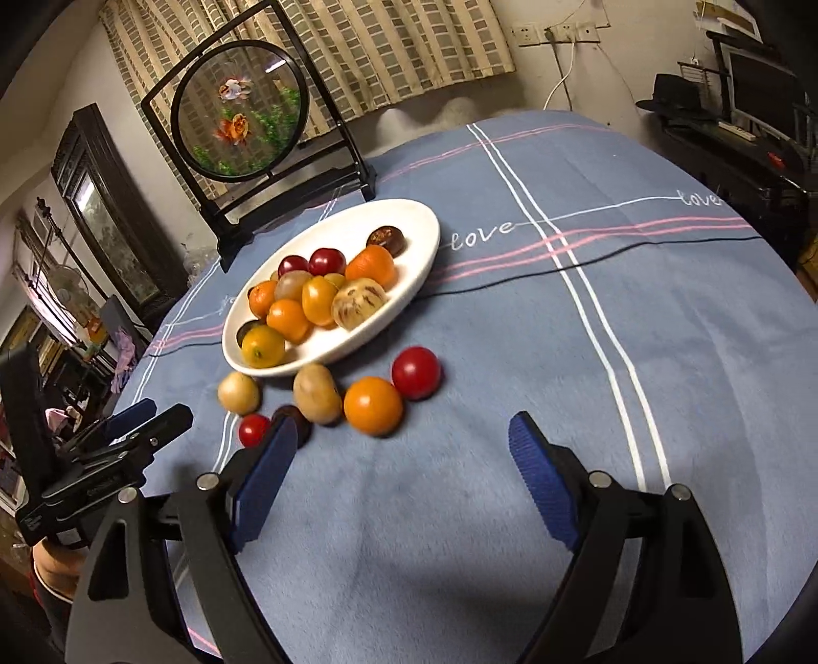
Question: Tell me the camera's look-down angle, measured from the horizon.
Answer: ~43°

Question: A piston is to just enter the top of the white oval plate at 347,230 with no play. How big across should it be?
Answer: ~0.25 metres

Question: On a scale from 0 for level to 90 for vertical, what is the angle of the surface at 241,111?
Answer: ~90°

